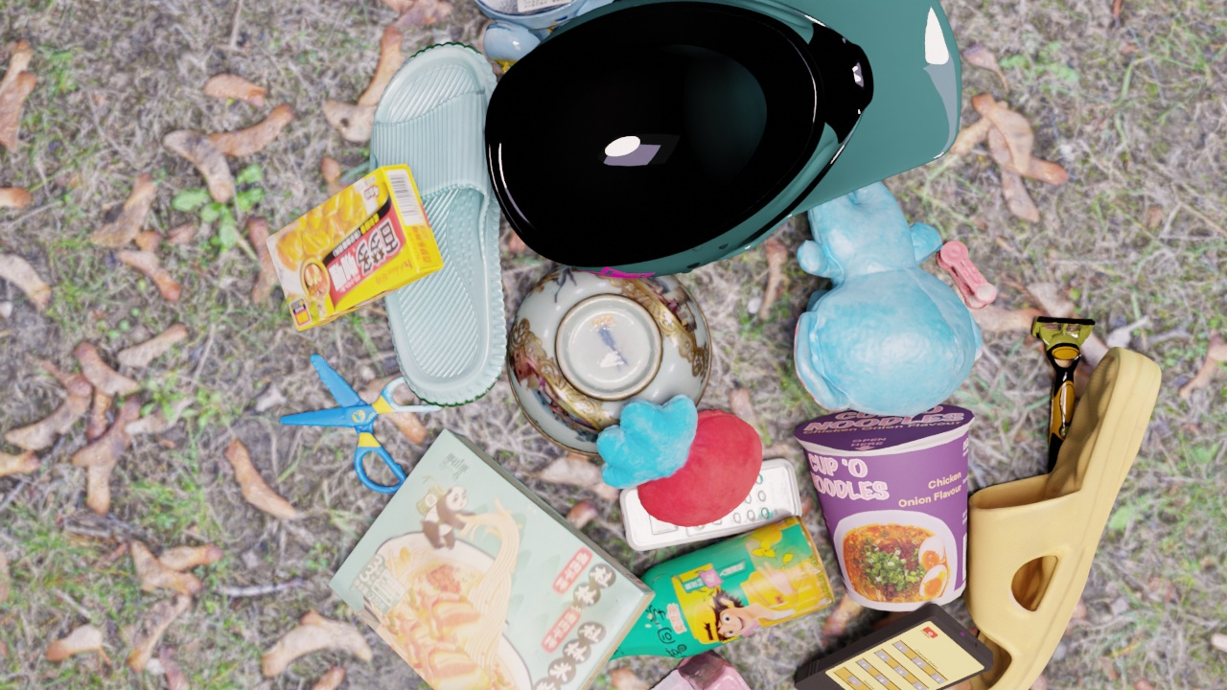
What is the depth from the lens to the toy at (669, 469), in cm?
60.8
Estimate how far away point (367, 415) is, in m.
0.664
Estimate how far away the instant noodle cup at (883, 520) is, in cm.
61.8
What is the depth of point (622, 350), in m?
0.588
